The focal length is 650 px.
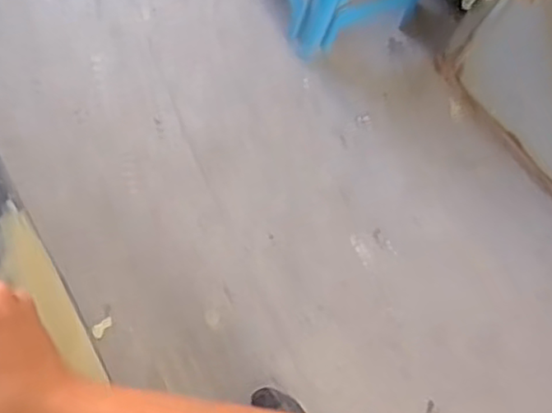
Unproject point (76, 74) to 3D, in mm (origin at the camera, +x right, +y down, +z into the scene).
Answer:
(-477, -317, 1488)

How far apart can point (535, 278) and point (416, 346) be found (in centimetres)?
33.2

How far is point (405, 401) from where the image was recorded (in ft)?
4.65

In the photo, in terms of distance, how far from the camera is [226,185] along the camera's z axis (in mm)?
1491

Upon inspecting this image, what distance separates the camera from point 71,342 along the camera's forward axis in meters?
0.64

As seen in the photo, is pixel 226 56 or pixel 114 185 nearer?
pixel 114 185

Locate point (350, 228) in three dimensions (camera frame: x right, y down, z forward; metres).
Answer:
(0.166, 0.046, 1.513)

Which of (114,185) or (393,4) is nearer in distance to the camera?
(114,185)

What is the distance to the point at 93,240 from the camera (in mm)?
1379

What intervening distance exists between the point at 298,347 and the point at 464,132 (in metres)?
0.66

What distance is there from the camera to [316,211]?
4.952 feet

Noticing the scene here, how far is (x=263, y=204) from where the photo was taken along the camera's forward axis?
1.49 metres

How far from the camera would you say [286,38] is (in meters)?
1.60

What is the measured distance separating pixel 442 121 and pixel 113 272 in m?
0.88

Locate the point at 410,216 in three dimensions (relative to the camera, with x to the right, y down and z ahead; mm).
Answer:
(304, 18, 1538)

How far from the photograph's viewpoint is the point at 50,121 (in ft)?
4.65

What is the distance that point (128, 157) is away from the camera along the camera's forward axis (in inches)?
57.61

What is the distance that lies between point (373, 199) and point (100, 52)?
0.75 m

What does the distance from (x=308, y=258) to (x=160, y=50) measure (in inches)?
24.57

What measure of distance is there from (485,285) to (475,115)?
40.5 cm

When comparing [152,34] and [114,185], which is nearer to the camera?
[114,185]
